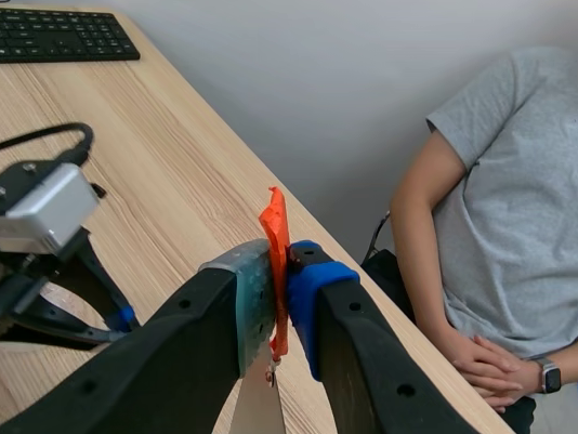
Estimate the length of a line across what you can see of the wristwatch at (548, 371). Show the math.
True size ≈ 6.0 cm
Edges: (545, 358), (554, 392)
Apparent size = √((554 - 545)² + (392 - 358)²) = 35 px
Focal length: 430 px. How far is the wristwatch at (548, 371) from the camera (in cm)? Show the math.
Depth = focal length × true size / apparent size = 430 × 6.0 / 35 = 73.7 cm
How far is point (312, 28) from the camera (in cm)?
79.3
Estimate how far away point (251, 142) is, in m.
0.977
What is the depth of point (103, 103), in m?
0.602
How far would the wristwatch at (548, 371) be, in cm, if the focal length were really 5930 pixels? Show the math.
Depth = focal length × true size / apparent size = 5930 × 6.0 / 35 = 1016.6 cm
